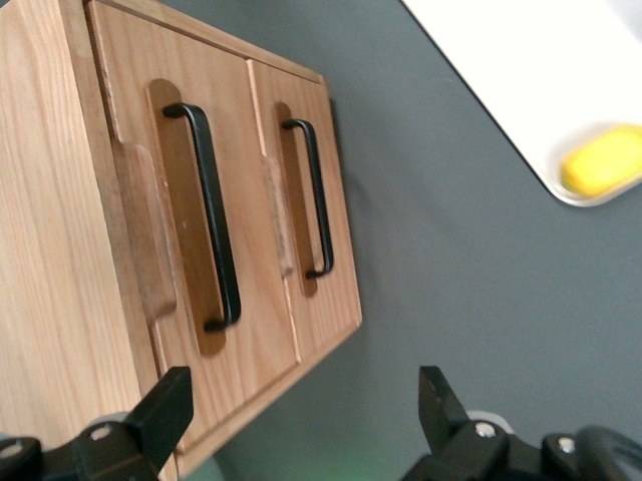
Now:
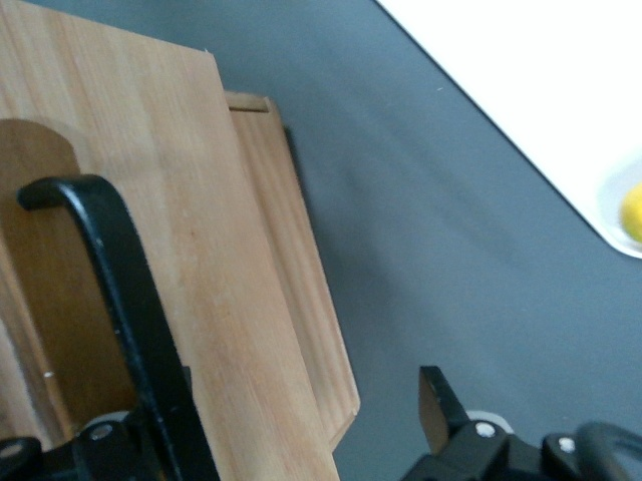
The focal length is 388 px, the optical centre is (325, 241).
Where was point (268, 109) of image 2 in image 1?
[321, 83]
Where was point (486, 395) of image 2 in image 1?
[459, 310]
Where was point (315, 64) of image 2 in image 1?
[360, 53]
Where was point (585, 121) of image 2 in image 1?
[544, 109]
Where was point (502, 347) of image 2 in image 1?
[474, 272]
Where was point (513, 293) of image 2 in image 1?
[486, 230]
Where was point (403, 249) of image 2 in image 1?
[410, 195]
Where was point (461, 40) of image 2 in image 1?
[467, 46]
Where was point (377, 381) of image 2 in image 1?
[378, 301]
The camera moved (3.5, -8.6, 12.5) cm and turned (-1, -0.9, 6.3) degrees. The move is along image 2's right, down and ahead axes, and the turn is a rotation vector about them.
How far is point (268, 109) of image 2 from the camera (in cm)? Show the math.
Match in image 1: (321, 83)
Lens distortion: small
Corrected for the turn = (321, 83) rotated by (1, 0.9, -6.3) degrees = (309, 76)
Disparity in x = 309 − 268 = 41 px
Pixels from centre = 309 − 325 = -16 px
Depth = (focal length × move right − pixels from centre × move ahead) / disparity = (388 × 3.5 − (-16) × 12.5) / 41 = (1358 − (-200)) / 41 = 1558 / 41 = 38.0 cm
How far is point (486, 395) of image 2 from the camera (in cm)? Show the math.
Match in image 1: (459, 310)
Lens distortion: small
Corrected for the turn = (459, 310) rotated by (1, 0.9, -6.3) degrees = (472, 288)
Disparity in y = 288 − 395 = -107 px
Pixels from centre = 288 − 241 = 47 px
Depth = (focal length × move down − pixels from centre × move ahead) / disparity = (388 × (-8.6) − 47 × 12.5) / (-107) = (-3336.8 − 587.5) / (-107) = -3924.3 / (-107) = 36.7 cm
